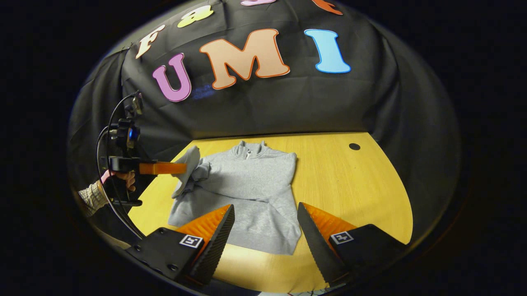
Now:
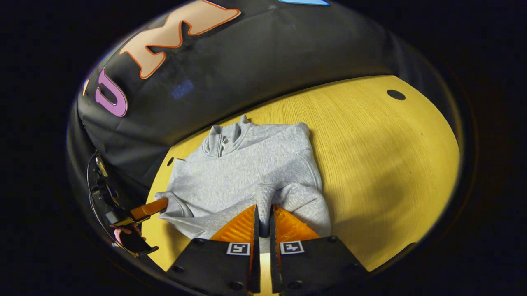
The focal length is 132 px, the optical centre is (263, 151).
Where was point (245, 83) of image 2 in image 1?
[272, 120]
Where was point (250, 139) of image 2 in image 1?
[267, 155]
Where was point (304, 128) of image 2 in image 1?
[295, 156]
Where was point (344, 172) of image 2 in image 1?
[305, 173]
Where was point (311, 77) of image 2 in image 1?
[310, 128]
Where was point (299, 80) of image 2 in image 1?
[302, 128]
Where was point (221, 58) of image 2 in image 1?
[266, 101]
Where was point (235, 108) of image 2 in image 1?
[258, 132]
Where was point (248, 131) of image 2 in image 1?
[266, 151]
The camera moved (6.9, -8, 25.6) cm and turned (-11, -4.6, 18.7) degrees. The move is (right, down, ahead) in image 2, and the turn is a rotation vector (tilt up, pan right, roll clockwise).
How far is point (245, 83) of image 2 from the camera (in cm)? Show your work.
Same point in image 1: (272, 120)
Lens distortion: too large to triangulate
Estimated depth ≈ 33.3 cm
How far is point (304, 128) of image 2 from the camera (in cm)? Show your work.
Same point in image 1: (295, 156)
Lens distortion: small
Without the rotation = (295, 156) rotated by (11, 4.6, -18.7) degrees = (303, 118)
Parallax in y = 118 - 128 = -10 px
Pixels from centre = 118 - 151 = -33 px
Depth = (focal length × move down - pixels from centre × move ahead) / parallax = (132 × (-8) - (-33) × 25.6) / (-10) = (-1056 - (-844.8)) / (-10) = -211.2 / (-10) = 21.1 cm
